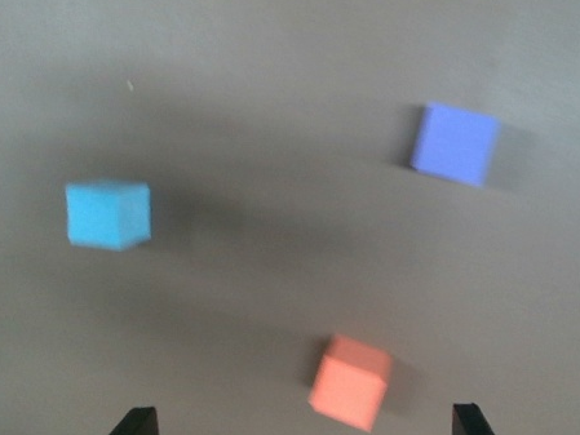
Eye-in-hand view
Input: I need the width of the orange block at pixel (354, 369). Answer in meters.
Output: 0.072 m
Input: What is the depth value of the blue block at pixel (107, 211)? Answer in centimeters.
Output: 51.2 cm
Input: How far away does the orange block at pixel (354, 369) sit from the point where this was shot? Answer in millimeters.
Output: 503 mm
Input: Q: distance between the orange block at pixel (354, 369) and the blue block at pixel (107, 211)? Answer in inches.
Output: 11.8 in
